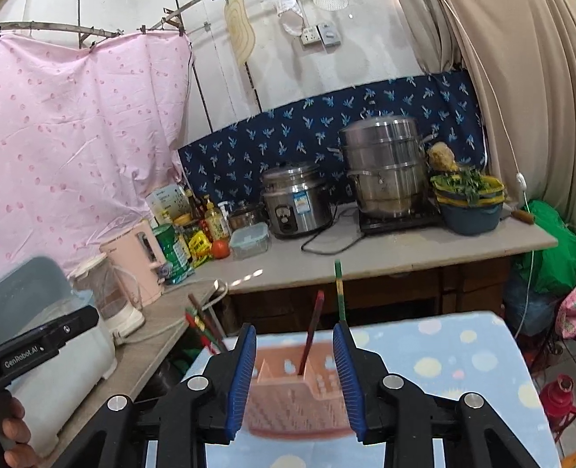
How far apart are the spot at (449, 164) and the spot at (160, 103) in real space, point to point?
49.8 inches
How far apart are the spot at (99, 249) and the spot at (145, 199) in real space, point to point?
18.5 inches
How far apart are the spot at (503, 350) and the spot at (161, 189) in real space, point to point?
54.1 inches
